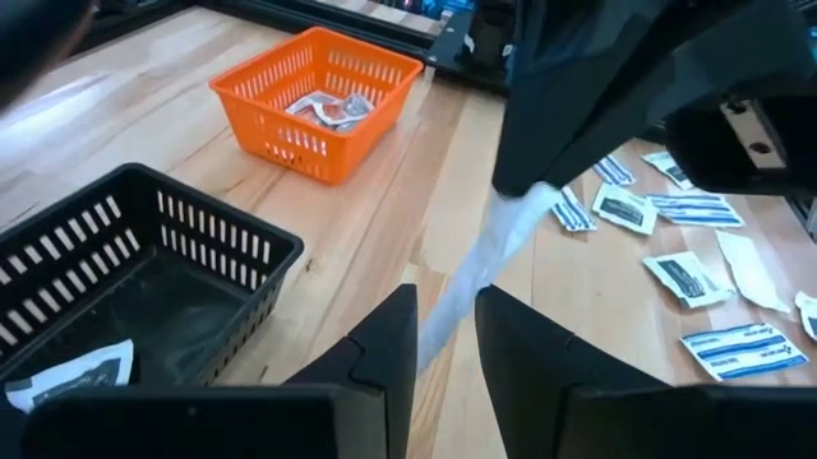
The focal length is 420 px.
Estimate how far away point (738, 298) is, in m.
0.325
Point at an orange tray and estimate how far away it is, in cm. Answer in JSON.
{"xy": [327, 63], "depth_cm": 41.1}
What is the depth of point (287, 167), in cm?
33.6
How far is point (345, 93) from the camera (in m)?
0.422
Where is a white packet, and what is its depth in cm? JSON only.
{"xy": [622, 208], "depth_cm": 38.0}
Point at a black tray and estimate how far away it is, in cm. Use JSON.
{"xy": [141, 263], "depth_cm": 24.4}
